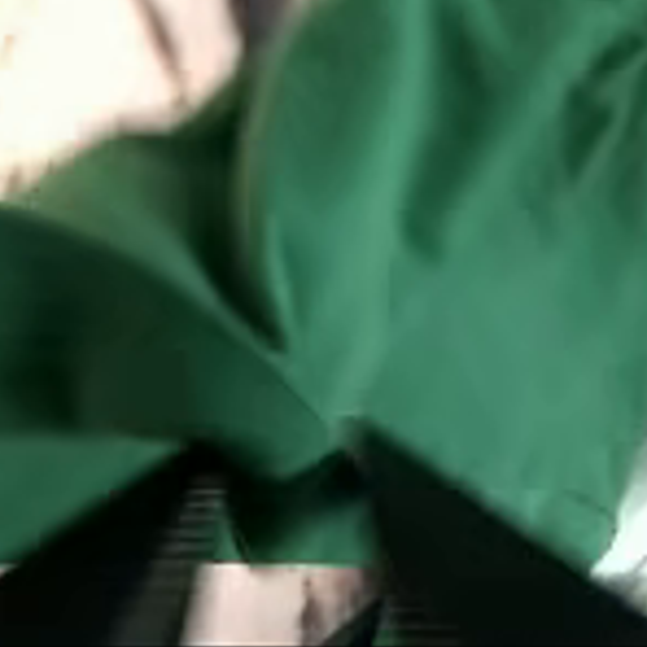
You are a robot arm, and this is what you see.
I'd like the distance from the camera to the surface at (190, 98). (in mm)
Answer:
345
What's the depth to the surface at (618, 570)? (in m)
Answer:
0.652
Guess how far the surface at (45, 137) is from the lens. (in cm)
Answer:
30.7
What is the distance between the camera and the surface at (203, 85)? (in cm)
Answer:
34.8
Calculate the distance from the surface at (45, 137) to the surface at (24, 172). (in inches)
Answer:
0.5
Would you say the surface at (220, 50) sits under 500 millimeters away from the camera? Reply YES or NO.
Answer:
YES.
